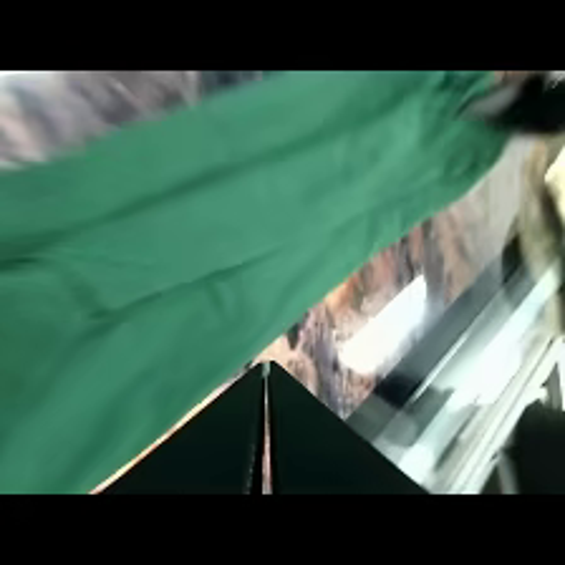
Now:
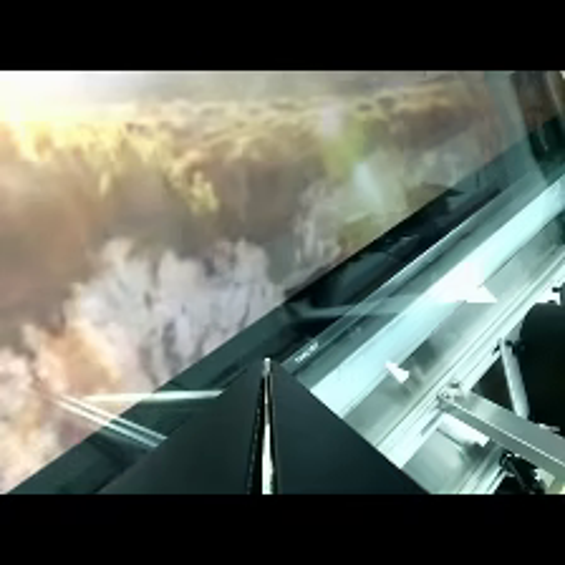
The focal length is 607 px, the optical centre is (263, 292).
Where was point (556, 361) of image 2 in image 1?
[549, 469]
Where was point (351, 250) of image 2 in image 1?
[371, 390]
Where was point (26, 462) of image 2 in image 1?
out of view
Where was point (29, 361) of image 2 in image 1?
out of view
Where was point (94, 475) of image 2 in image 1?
out of view
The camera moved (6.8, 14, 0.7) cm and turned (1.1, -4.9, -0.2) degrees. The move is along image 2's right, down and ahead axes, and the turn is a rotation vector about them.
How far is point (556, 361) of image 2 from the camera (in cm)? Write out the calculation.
In image 1: (549, 469)
Lens distortion: small
Corrected for the turn = (549, 469) rotated by (-1.1, 4.9, 0.2) degrees = (617, 491)
Parallax in y = 491 - 361 = 130 px
Pixels from centre = 491 - 292 = 199 px
Depth = (focal length * move down - pixels from centre * move ahead) / parallax = (607 * 14 - 199 * 0.7) / 130 = (8498 - 139.3) / 130 = 8358.7 / 130 = 64.3 cm
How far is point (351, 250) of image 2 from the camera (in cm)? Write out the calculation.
In image 1: (371, 390)
Lens distortion: small
Corrected for the turn = (371, 390) rotated by (-1.1, 4.9, 0.2) degrees = (426, 404)
Parallax in y = 404 - 250 = 154 px
Pixels from centre = 404 - 292 = 112 px
Depth = (focal length * move down - pixels from centre * move ahead) / parallax = (607 * 14 - 112 * 0.7) / 154 = (8498 - 78.4) / 154 = 8419.6 / 154 = 54.7 cm
